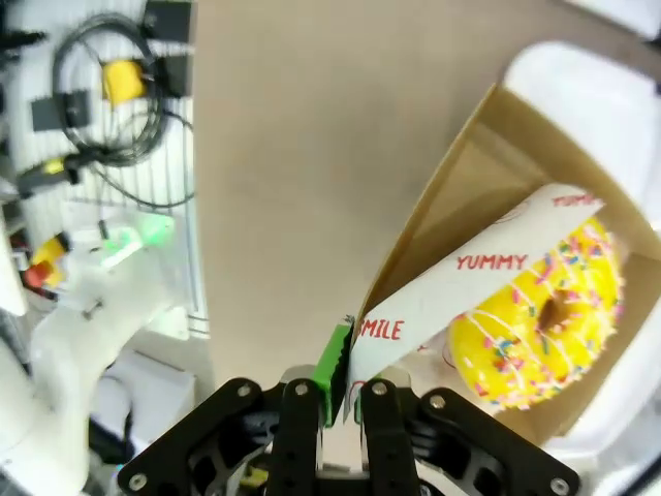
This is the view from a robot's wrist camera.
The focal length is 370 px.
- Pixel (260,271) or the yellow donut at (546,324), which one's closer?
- the yellow donut at (546,324)
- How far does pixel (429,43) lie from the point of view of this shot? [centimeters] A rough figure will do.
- around 24 centimeters
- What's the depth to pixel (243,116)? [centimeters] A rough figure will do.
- around 29 centimeters
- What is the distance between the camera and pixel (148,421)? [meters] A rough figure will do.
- around 1.53 meters
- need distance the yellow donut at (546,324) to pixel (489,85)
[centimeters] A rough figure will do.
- around 20 centimeters
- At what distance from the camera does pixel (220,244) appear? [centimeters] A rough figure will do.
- around 36 centimeters
